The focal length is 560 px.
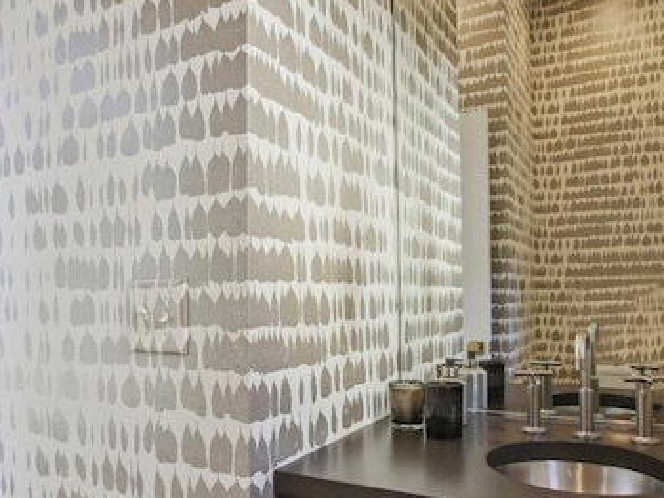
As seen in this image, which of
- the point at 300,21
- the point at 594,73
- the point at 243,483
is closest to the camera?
the point at 243,483

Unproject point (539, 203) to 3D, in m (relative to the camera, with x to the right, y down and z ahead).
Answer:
(0.56, -0.12, 1.51)

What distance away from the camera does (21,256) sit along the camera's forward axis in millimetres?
1272

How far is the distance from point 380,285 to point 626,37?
0.91 m

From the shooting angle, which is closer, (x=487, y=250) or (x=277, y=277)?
(x=277, y=277)

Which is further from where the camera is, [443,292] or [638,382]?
[443,292]

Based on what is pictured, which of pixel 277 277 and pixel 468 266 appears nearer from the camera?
pixel 277 277

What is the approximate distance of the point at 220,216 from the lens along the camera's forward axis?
995mm

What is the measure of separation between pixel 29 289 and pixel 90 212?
0.84 feet

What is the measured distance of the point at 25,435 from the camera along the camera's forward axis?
1222 mm

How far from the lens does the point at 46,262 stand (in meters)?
1.23

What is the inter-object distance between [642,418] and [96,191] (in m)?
1.27

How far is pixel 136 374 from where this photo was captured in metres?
1.08

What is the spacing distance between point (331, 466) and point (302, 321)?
0.28 m

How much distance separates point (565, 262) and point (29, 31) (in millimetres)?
1400

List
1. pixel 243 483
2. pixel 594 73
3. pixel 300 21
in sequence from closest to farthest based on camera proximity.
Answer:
pixel 243 483 < pixel 300 21 < pixel 594 73

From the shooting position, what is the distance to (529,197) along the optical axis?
153 centimetres

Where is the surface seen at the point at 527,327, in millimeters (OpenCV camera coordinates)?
(530, 215, 1481)

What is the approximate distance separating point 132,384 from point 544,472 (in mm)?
910

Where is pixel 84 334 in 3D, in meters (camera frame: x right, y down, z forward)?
(-0.52, 0.18, 1.16)

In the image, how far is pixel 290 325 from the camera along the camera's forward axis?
3.42 feet

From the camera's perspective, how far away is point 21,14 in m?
1.32

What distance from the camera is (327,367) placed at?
115 centimetres
